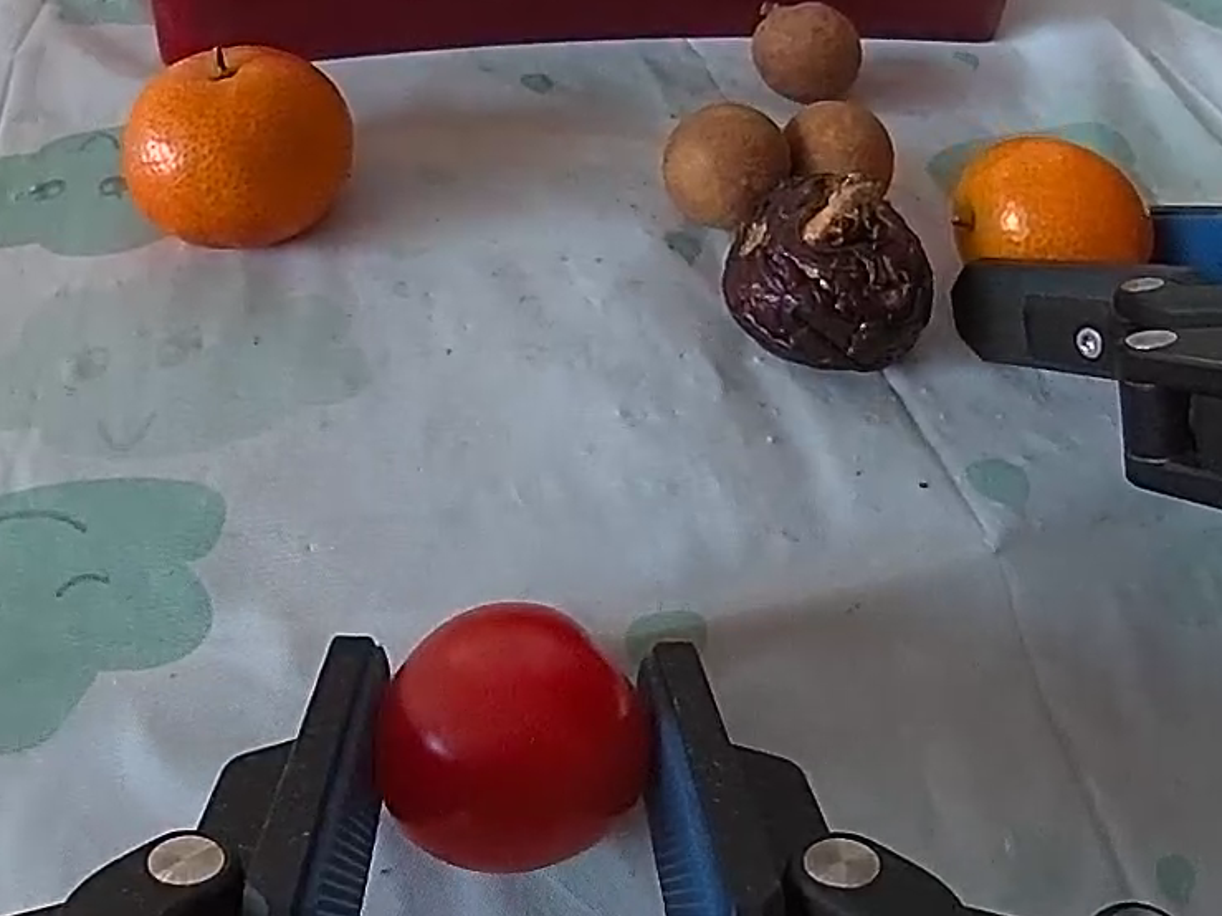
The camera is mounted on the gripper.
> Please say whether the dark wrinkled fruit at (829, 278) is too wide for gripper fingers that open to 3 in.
No
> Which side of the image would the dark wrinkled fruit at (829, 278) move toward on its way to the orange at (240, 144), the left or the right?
Left
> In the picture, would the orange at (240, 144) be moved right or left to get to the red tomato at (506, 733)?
Right
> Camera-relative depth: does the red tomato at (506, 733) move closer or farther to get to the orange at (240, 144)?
Farther
